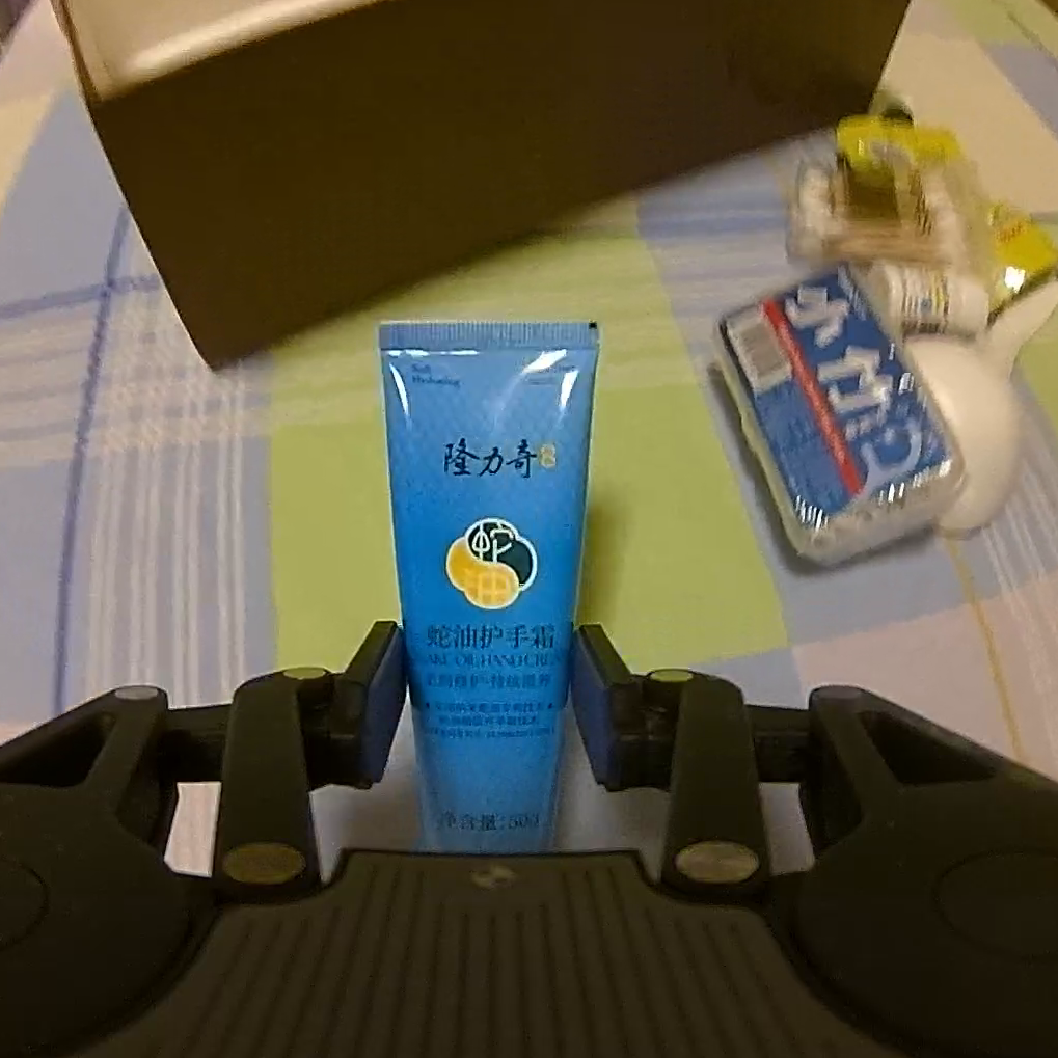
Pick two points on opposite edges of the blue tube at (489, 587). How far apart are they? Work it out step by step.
Real span ~ 3.1 cm
Endpoints: (399, 587), (578, 587)
Span in pixels = 578 - 399 = 179 px
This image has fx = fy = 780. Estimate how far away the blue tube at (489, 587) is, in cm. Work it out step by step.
Distance from the camera = focal length * real span / span in pixels = 780 * 3.1 / 179 = 13.5 cm
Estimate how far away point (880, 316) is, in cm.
21.1
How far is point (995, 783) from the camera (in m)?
0.063
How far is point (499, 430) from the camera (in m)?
0.123
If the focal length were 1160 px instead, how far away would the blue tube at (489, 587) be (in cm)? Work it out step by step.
Distance from the camera = focal length * real span / span in pixels = 1160 * 3.1 / 179 = 20.1 cm
